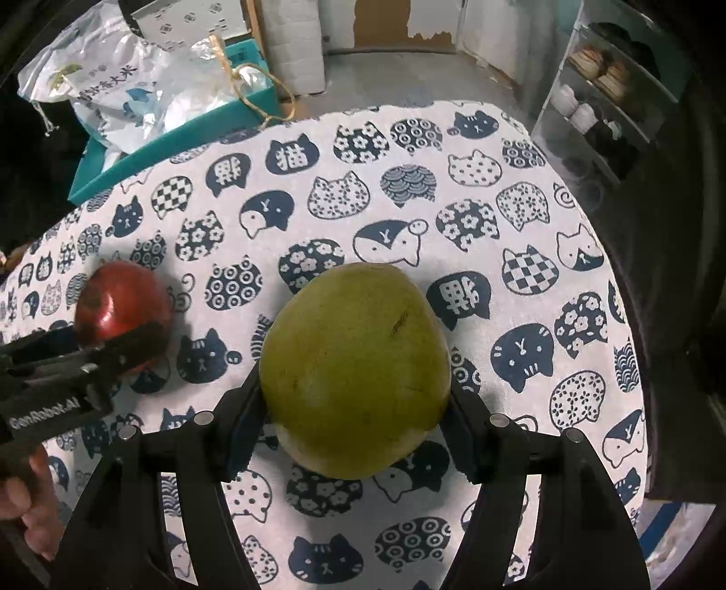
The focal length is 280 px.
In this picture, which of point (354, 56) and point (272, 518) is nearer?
point (272, 518)

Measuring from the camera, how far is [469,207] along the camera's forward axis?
0.556ft

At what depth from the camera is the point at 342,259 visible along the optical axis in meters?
0.171

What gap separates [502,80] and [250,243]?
1538mm

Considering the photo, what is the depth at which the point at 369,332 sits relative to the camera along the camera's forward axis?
7.5 centimetres

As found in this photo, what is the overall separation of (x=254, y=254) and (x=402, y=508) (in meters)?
0.177

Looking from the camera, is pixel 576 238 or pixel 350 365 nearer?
pixel 350 365

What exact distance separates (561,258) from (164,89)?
495 mm

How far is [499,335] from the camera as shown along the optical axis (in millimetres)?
142

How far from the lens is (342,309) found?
7.9 cm

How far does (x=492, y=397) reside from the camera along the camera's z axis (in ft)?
0.431

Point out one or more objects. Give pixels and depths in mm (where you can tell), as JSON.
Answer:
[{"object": "shelf rack", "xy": [608, 91]}, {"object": "green pear-like fruit", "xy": [356, 368], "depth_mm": 73}]

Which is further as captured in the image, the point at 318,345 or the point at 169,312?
the point at 169,312

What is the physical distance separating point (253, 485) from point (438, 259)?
0.173 metres

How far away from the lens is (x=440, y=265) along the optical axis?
0.163m

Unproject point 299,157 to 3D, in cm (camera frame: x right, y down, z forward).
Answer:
(-3.7, -10.0, 18.6)

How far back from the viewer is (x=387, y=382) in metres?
0.073

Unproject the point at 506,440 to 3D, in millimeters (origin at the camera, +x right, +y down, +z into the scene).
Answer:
(43, 41, 61)
